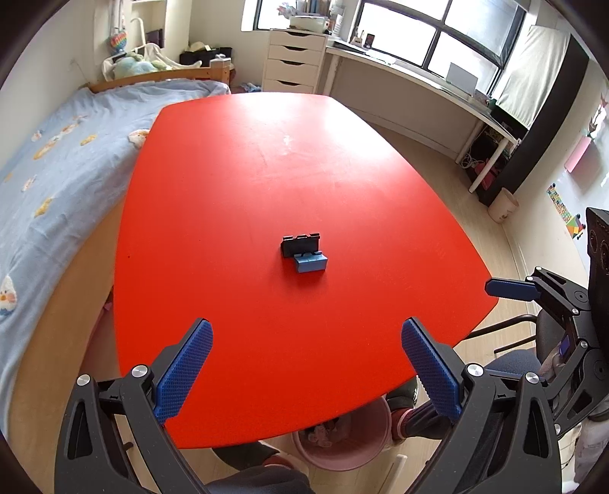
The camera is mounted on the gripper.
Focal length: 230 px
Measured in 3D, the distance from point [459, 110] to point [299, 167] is 1996 mm.
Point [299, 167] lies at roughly 356 mm from the camera.
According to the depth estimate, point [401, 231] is 316 mm from the camera.
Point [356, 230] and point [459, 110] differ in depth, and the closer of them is point [356, 230].
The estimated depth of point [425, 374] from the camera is 80 mm.
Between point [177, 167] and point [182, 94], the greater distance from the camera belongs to point [182, 94].
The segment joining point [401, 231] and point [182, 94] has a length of 849 mm.
